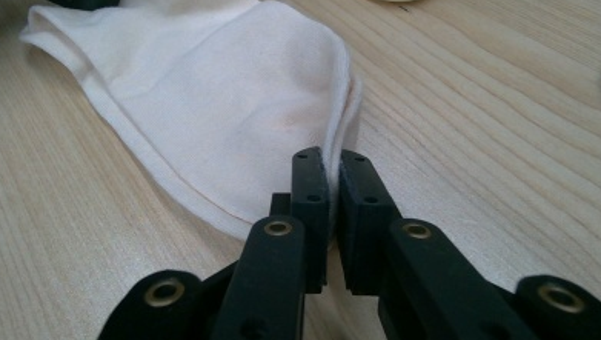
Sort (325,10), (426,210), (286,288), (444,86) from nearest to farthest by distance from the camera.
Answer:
1. (286,288)
2. (426,210)
3. (444,86)
4. (325,10)

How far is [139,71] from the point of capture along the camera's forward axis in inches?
5.53

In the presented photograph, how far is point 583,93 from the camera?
0.127m

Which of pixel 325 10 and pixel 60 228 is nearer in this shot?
pixel 60 228

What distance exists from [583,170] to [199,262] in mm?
131

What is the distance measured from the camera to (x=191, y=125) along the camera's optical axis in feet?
0.387

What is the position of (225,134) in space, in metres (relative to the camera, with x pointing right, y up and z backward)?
(-0.025, 0.012, -0.113)

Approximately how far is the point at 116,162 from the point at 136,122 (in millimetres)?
19

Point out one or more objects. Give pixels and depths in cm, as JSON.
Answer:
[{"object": "sock", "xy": [212, 80], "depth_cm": 12.8}]

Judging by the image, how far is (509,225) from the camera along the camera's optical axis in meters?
0.105

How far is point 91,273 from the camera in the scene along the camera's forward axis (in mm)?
108

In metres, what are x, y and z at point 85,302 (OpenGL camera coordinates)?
(-0.067, -0.041, -0.104)

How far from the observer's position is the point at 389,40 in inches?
5.86

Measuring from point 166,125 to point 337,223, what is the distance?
7.2 centimetres

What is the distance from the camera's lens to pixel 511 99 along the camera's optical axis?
12.9cm

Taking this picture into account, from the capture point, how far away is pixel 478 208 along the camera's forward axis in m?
0.109

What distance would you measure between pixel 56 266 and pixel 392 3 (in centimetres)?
17.6

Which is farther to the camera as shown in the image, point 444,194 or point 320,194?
point 444,194
